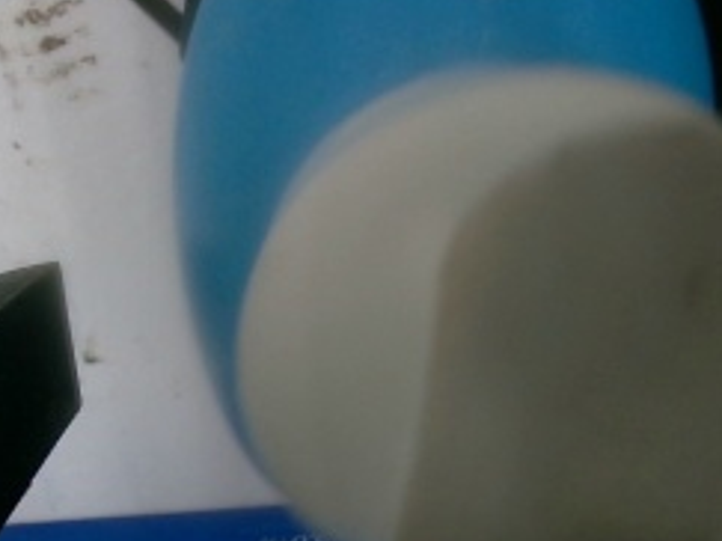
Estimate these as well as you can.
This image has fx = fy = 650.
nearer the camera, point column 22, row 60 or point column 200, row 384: Point column 22, row 60.
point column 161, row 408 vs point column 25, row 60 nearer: Point column 25, row 60.
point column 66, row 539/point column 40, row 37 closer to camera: Point column 40, row 37.
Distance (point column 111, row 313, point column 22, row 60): 0.11 metres.
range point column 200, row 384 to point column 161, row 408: 0.02 metres.
